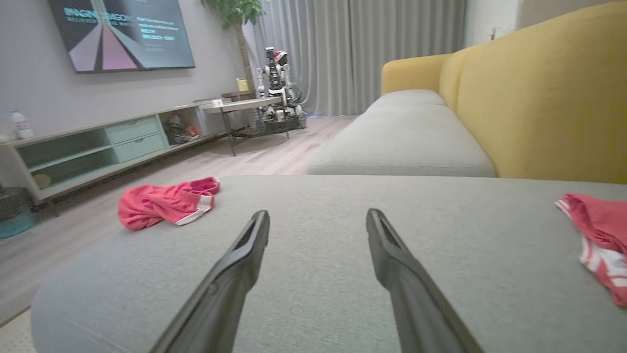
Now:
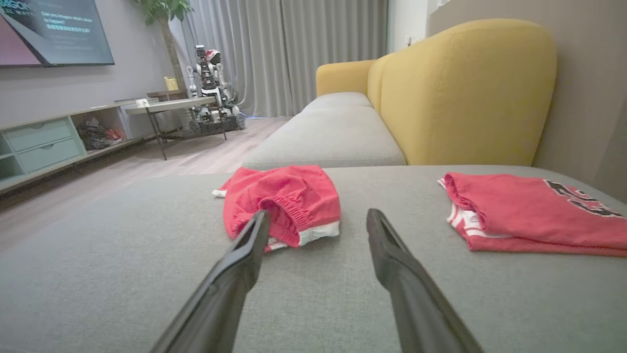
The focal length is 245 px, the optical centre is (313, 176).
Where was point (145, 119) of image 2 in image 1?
[219, 118]
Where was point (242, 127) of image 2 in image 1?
[303, 126]
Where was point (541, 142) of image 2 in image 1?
out of view
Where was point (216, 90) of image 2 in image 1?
[282, 90]
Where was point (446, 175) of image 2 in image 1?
[570, 197]
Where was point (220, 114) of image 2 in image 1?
[284, 114]
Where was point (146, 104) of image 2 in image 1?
[220, 104]
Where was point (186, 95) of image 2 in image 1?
[255, 95]
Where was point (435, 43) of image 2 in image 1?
[543, 33]
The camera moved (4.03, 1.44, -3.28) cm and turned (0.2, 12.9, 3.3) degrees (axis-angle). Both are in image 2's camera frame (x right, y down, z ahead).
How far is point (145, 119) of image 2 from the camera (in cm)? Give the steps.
In image 1: (219, 118)
Lens distortion: small
With the camera's turn undone = (219, 118) rotated by (-0.2, -12.9, -3.3) degrees = (145, 120)
Disparity in y = 120 − 119 = 1 px, too small to triangulate
Depth by eye ≈ 256.9 cm
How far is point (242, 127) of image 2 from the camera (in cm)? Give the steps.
In image 1: (303, 126)
Lens distortion: small
With the camera's turn undone = (303, 126) rotated by (-0.2, -12.9, -3.3) degrees = (243, 127)
Disparity in x = 243 − 242 = 1 px, too small to triangulate
Depth by eye ≈ 329.5 cm
